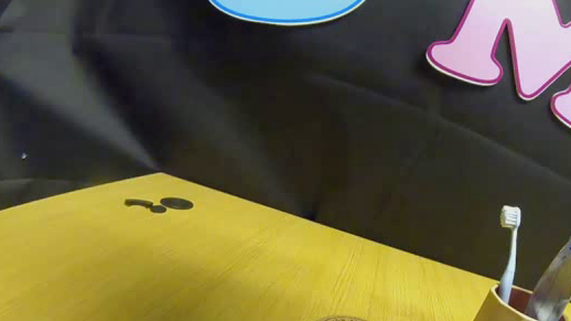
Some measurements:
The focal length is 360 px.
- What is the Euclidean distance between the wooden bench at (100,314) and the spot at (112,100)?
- Approx. 48.3 cm
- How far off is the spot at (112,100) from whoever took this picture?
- Approx. 60.4 cm
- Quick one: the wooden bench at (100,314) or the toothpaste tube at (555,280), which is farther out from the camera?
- The wooden bench
